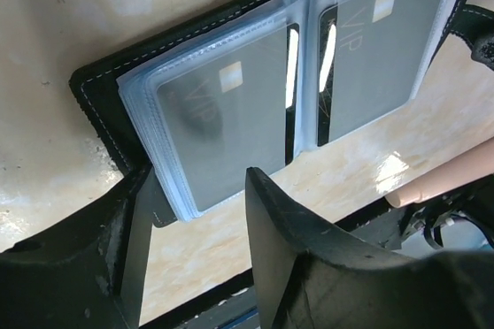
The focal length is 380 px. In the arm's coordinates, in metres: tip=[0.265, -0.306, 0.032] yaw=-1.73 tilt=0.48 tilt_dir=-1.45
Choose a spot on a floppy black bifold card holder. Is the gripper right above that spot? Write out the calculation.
Floppy black bifold card holder: at (93, 85)
Spot straight below the gripper: (191, 168)
Offset right in the picture ~ -0.030 m
Offset up in the picture ~ 0.047 m
Picture right, in the arm's axes = (cos(yaw), sin(yaw)) = (cos(-1.73), sin(-1.73)) = (-0.159, -0.987)
Picture up, in the arm's axes = (-sin(yaw), cos(yaw)) = (0.987, -0.159)
Move = offset right * picture right + offset up * picture up = -0.030 * (-0.159, -0.987) + 0.047 * (0.987, -0.159) = (0.051, 0.022) m
Target = tip + move = (0.265, -0.306) + (0.051, 0.022) = (0.316, -0.284) m
Distance to move = sqrt(0.051**2 + 0.022**2) = 0.056 m
Lined up (within 0.02 m)? 0.056 >= 0.02, so no
